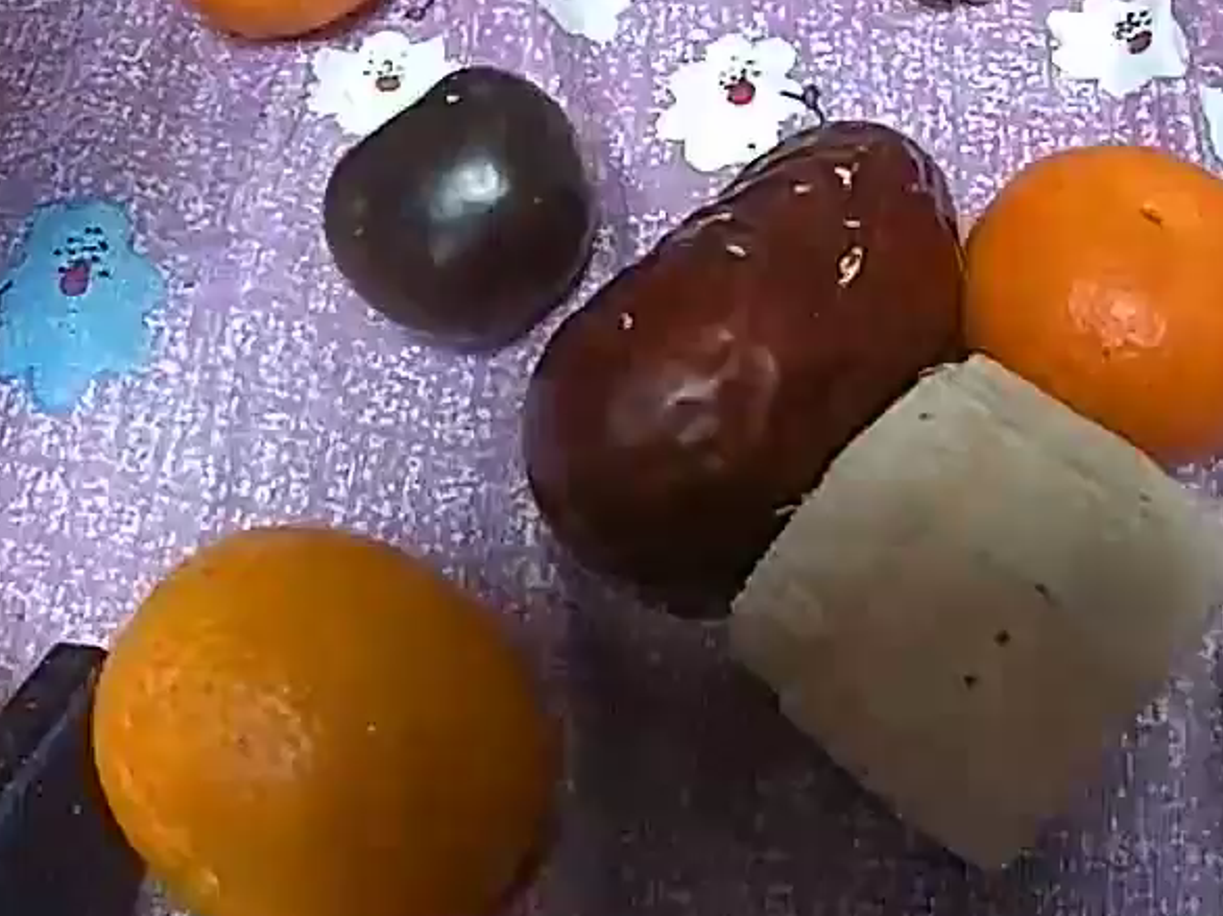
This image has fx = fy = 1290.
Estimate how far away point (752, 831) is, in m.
0.106
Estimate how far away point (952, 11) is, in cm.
16.5
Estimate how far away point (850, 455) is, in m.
0.096
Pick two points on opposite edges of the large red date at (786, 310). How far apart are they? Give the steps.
Physical size ≈ 5.0 cm
Edge pixels: (566, 550), (929, 155)
Size in pixels = sqrt((929 - 566)^2 + (550 - 155)^2) = 536 px
